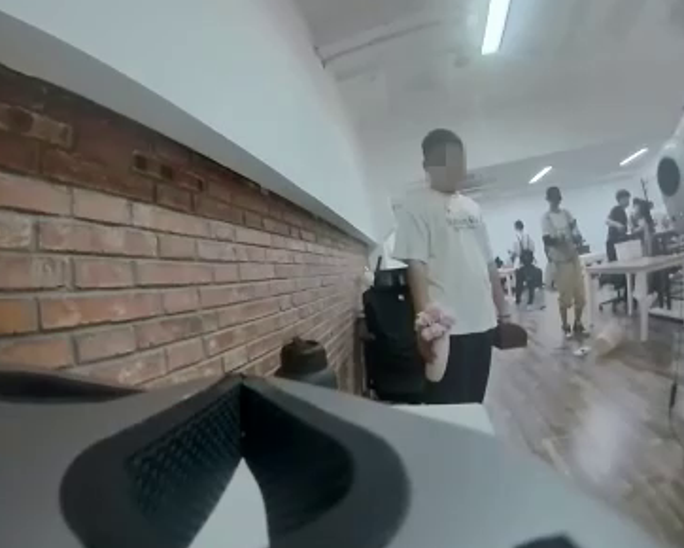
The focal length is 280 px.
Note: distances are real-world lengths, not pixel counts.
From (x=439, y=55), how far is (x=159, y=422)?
3.156 metres

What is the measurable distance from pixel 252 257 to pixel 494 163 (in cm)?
325.8

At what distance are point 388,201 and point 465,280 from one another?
2.368 meters

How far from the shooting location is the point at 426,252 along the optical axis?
49.21 inches

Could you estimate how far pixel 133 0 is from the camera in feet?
0.842

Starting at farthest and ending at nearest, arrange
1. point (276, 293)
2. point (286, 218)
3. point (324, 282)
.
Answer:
point (324, 282)
point (286, 218)
point (276, 293)

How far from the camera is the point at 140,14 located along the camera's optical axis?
0.277 m

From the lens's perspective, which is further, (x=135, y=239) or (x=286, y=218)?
(x=286, y=218)

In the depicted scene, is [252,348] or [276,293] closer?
[252,348]

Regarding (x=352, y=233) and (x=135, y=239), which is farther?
(x=352, y=233)

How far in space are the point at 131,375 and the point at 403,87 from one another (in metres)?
3.427

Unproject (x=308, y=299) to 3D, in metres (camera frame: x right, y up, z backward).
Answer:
(-0.144, -0.116, -1.283)

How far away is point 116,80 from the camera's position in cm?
26.5

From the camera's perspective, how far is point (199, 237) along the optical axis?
598 mm

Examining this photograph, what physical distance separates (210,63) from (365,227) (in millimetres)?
1947

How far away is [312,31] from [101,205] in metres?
2.273

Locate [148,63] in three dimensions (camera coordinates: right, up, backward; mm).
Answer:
(-285, 338, -304)

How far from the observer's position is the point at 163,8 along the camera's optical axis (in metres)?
0.329

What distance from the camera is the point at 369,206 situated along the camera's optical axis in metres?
2.832

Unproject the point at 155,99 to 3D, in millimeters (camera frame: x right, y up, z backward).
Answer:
(-283, 284, -336)

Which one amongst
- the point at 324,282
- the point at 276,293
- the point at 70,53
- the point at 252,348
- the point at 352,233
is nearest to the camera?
the point at 70,53

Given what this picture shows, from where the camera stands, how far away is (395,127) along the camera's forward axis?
3232 millimetres

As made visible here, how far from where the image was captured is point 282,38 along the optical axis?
1.024 metres
